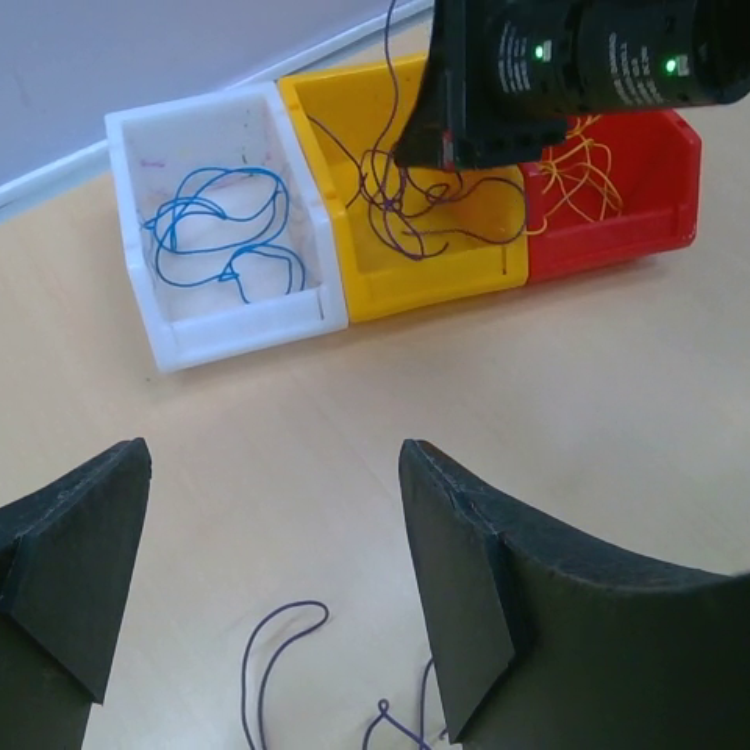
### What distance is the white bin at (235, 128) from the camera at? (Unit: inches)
17.1 inches.

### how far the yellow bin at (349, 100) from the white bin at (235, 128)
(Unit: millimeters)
85 millimeters.

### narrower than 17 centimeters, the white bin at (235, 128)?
Yes.

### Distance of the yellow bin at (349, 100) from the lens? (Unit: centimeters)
43.8 centimeters.

